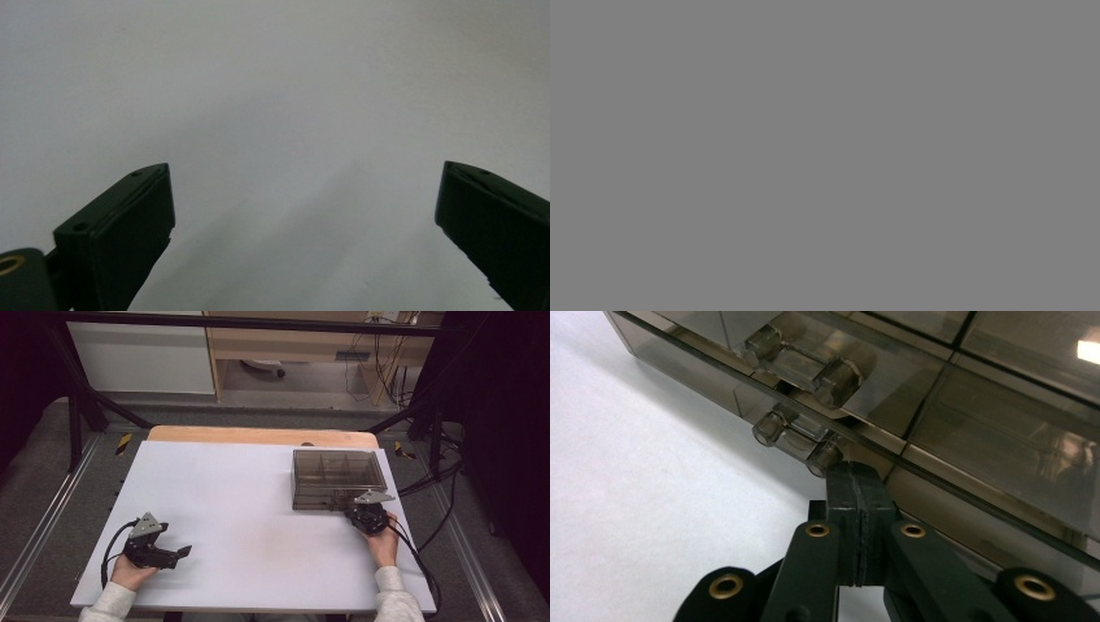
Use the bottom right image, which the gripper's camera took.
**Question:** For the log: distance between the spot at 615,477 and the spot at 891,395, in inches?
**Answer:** Approx. 4.6 in.

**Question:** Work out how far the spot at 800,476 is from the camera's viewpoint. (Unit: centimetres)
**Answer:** Approx. 12.3 cm.

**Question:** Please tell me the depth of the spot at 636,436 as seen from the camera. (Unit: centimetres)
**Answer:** Approx. 12.9 cm.

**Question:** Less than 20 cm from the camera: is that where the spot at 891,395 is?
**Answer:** Yes.

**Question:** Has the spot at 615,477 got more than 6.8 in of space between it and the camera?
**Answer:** No.

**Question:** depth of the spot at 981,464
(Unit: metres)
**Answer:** Approx. 0.066 m.

